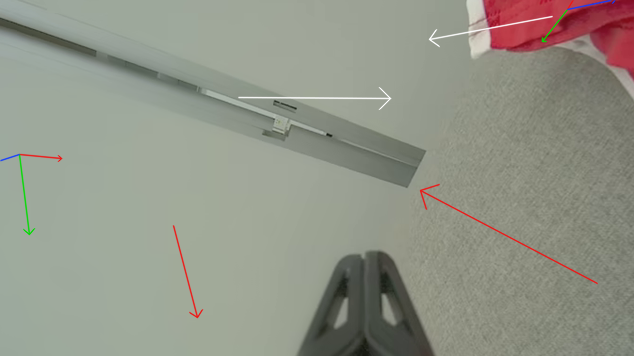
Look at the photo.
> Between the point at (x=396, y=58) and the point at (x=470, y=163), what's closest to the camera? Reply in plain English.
The point at (x=470, y=163) is nearer the lens.
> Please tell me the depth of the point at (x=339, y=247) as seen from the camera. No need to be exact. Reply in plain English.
Depth: 83 cm.
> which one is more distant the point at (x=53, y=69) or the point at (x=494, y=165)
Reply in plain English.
The point at (x=53, y=69) is further.
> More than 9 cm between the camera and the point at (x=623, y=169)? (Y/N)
Y
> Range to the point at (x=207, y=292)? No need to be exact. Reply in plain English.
The camera is 89 cm from the point at (x=207, y=292).
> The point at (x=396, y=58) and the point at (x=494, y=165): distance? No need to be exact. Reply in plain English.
About 44 cm.
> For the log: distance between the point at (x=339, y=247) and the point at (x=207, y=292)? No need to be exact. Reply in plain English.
27 cm or so.
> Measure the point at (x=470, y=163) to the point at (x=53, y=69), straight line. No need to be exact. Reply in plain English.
roughly 64 cm
